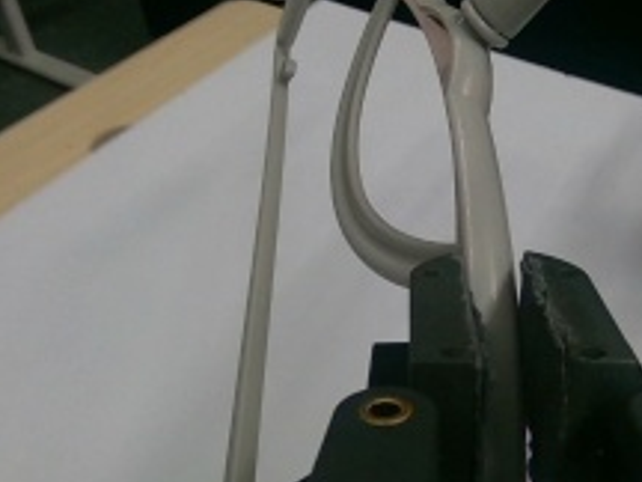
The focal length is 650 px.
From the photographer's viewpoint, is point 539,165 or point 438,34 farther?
point 539,165

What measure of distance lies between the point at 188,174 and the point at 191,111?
74 millimetres

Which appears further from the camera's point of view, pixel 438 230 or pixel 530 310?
pixel 438 230

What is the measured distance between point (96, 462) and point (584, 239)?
0.30m

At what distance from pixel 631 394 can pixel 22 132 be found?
536 mm

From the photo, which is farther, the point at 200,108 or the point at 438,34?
the point at 200,108

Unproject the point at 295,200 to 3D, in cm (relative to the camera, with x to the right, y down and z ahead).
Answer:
(-1.5, -2.6, 43.7)

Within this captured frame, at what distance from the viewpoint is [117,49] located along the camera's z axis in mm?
1988

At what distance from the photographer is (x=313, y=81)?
540 mm

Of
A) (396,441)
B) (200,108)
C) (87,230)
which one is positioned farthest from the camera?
(200,108)

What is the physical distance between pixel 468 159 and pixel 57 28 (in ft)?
7.20

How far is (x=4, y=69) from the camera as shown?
1.90 meters

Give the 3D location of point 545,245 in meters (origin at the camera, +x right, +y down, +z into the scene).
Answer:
(0.145, 0.003, 0.400)

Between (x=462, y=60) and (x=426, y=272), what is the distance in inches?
2.27

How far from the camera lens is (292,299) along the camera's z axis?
377 mm

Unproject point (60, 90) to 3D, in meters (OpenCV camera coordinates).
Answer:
(-0.659, -0.387, 1.831)

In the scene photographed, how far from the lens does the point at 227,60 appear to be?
0.60 m

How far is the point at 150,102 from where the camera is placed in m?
0.56

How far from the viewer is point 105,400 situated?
336 mm

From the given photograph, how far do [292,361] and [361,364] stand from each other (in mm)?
36

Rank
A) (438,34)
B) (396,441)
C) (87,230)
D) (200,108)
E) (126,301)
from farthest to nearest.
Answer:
(200,108), (87,230), (126,301), (438,34), (396,441)

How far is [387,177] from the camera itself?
1.488 feet

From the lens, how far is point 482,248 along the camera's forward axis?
9.4 centimetres
